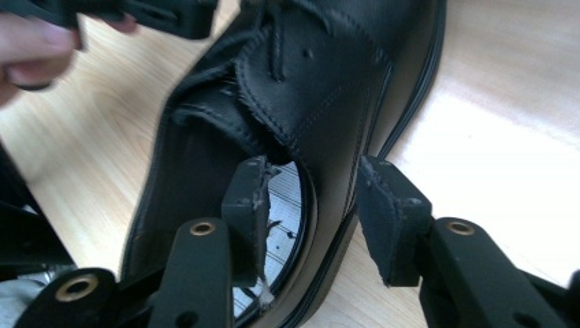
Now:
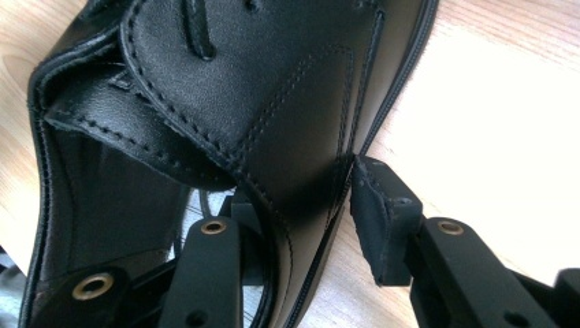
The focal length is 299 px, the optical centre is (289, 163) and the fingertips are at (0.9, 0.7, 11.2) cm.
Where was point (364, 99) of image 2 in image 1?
[376, 121]
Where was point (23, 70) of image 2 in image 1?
[108, 102]
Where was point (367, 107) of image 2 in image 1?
[379, 128]
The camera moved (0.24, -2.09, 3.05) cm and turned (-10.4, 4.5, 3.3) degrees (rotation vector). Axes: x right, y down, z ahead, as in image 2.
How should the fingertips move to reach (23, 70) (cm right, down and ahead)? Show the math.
Same point in image 1: (108, 102)
Lens distortion: small
Without the rotation = (108, 102) rotated by (10.4, -4.5, -3.3) degrees = (58, 50)
Parallax in x = 58 − 23 = 35 px
Pixels from centre = 58 − 289 = -231 px
Depth = (focal length × move right − pixels from centre × move ahead) / parallax = (299 × 0.24 − (-231) × 3.05) / 35 = (71.76 − (-704.55)) / 35 = 776.31 / 35 = 22.2 cm
Right of the camera ≈ -19.9 cm
Down from the camera ≈ -7.0 cm
From the fingertips = (right, down, depth) − fingertips = (-19.9, -7.0, 22.2) − (0.9, 0.7, 11.2) = (-20.8, -7.7, 11.0) cm
Between the fingers? no
